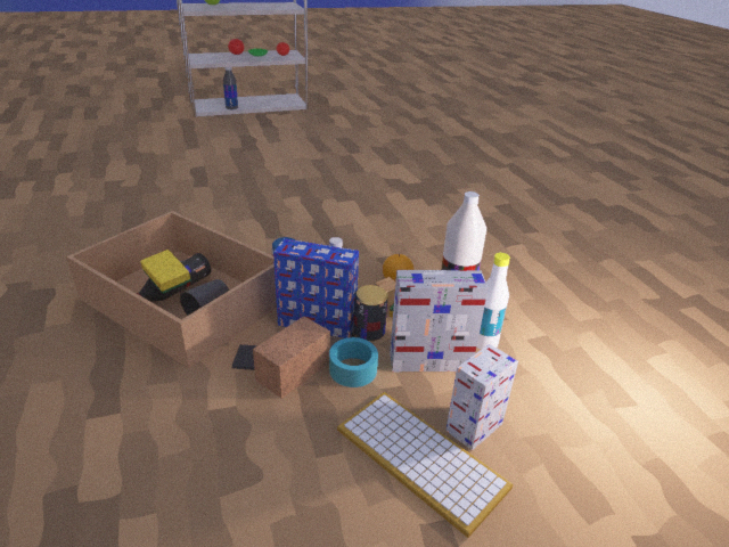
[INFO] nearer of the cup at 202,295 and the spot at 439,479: the spot at 439,479
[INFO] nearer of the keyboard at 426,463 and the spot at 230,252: the keyboard at 426,463
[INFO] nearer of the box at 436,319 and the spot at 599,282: the box at 436,319
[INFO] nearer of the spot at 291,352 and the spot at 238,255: the spot at 291,352
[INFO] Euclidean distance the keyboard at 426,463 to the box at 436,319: 0.28 metres
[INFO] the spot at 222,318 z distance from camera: 1.22 metres
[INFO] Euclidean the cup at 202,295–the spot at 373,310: 0.39 metres
